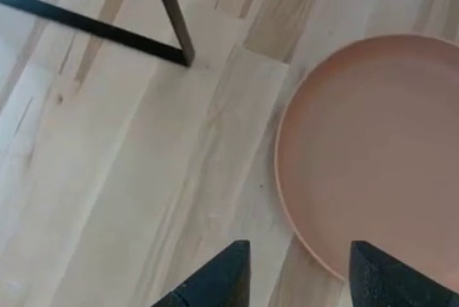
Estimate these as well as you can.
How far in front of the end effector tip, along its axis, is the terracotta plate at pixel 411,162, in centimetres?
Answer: about 18.7 cm
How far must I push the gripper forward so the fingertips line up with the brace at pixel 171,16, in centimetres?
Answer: about 15.0 cm
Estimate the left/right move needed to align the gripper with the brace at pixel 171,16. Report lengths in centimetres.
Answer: left: 6.5 cm
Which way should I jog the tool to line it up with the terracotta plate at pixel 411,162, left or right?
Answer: right
